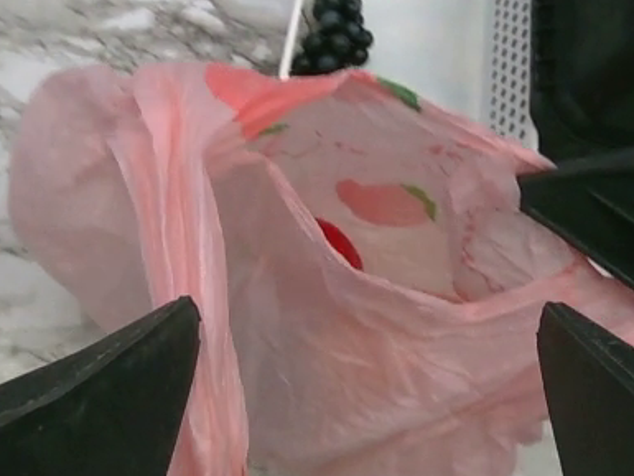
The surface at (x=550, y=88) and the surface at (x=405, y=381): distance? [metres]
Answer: They're about 0.292 m apart.
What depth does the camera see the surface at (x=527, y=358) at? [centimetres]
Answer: Close to 28.9 cm.
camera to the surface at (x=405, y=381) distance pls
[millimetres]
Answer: It's about 303 mm away.
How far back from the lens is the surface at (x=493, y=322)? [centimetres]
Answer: It's 28.2 cm away.
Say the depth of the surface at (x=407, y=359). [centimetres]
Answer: It's roughly 29.7 cm from the lens.
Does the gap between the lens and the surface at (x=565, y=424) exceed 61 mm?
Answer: Yes
